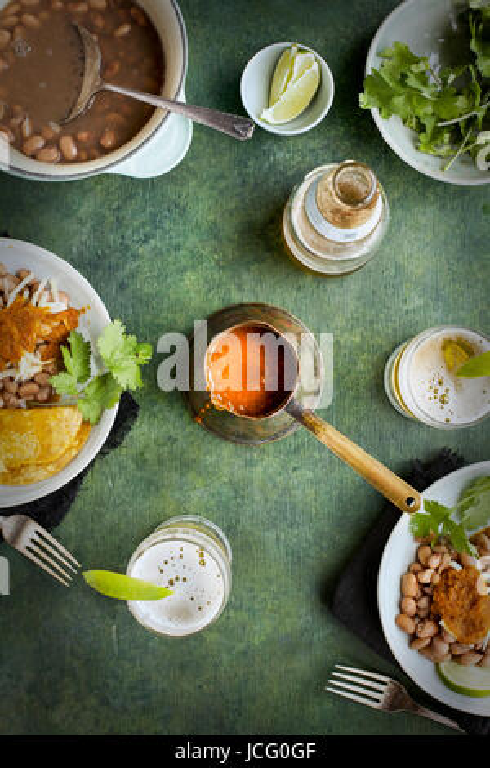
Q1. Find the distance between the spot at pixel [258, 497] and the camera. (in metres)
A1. Depth: 0.820 m.

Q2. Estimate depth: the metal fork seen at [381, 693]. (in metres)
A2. Around 0.818 m.

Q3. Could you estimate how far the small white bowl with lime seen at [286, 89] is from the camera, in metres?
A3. Depth: 0.779 m.

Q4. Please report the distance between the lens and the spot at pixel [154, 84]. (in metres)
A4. That's 0.724 m.

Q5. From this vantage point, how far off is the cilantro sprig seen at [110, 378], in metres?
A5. Depth: 0.776 m.

